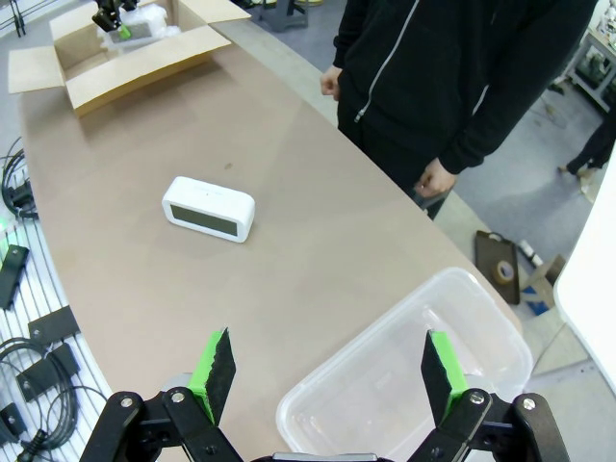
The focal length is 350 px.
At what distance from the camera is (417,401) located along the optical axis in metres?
0.46

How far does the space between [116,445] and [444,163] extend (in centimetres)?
80.8

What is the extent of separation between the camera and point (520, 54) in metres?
0.49

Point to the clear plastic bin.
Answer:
(384, 386)

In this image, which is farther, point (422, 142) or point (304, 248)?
point (422, 142)

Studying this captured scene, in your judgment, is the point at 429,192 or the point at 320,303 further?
the point at 429,192

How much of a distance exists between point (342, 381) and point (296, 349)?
79 mm

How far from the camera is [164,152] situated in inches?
24.09

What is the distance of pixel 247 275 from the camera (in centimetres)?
52.3

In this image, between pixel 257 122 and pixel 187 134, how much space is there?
0.14 metres

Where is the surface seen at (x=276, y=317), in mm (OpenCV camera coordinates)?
(-46, 115, 498)

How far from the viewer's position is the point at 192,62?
2.412 ft

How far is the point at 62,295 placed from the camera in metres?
0.59

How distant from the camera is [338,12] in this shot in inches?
108.79

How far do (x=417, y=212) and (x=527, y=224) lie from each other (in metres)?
1.74

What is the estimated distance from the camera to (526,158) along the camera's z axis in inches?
87.61

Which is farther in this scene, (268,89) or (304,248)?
(268,89)

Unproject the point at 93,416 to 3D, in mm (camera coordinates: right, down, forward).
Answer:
(-391, 326, 494)
